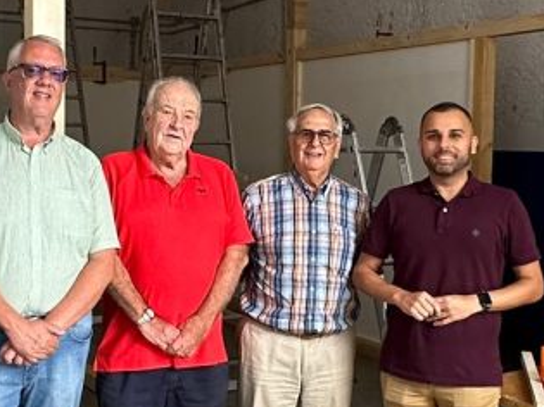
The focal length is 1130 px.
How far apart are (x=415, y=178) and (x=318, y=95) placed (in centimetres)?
106

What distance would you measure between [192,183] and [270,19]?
679cm

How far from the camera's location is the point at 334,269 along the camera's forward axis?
2.96 m

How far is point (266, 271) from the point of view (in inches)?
117

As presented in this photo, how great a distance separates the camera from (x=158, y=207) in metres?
2.78

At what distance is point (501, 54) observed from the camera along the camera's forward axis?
6.71m

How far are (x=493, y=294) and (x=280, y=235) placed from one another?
0.55m

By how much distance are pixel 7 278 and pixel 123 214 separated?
37 centimetres

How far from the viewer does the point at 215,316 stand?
9.20 ft

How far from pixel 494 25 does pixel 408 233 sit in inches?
105

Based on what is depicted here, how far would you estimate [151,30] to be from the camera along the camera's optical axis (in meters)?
6.51

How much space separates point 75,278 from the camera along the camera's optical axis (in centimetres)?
262

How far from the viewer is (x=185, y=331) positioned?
9.07 ft

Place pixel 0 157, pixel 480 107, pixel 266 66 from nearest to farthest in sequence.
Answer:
1. pixel 0 157
2. pixel 480 107
3. pixel 266 66

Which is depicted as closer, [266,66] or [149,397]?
[149,397]

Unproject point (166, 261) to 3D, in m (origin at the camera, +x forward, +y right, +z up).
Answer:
(2.78, -0.26, -0.14)

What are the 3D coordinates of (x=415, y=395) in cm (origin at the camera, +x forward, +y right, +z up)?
(300, 37, -50)

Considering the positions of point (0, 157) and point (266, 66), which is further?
point (266, 66)

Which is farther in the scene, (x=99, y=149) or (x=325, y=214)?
(x=99, y=149)

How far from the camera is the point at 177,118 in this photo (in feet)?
8.88

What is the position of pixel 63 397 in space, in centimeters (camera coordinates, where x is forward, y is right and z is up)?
(267, -50, -46)

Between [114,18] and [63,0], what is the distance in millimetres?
8493

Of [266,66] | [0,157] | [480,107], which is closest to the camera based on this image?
[0,157]
